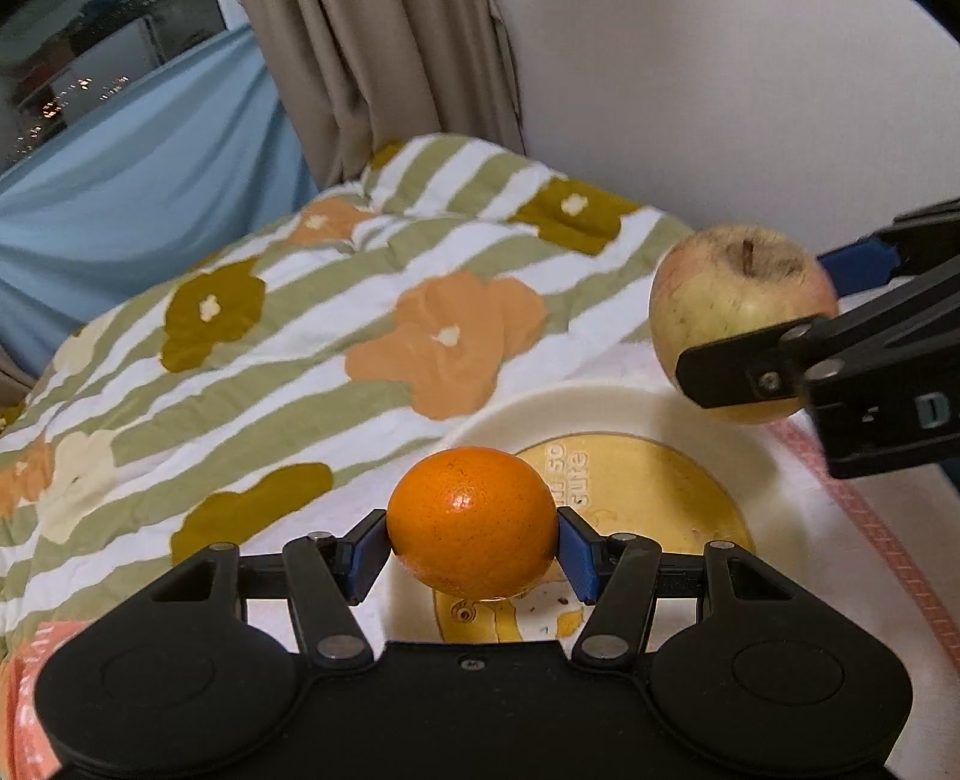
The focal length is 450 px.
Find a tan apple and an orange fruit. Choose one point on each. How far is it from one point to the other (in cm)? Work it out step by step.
Tan apple: at (728, 280), depth: about 11.2 cm
Orange fruit: at (471, 518), depth: about 12.4 cm
Offset across the image: about 10.2 cm
Depth offset = 12.4 - 11.2 = 1.2 cm
Straight-line distance = sqrt(offset across the image^2 + depth offset^2) = sqrt(10.2^2 + 1.2^2) = 10.3 cm
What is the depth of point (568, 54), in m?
0.806
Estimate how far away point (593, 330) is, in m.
0.562
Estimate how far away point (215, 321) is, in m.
0.685
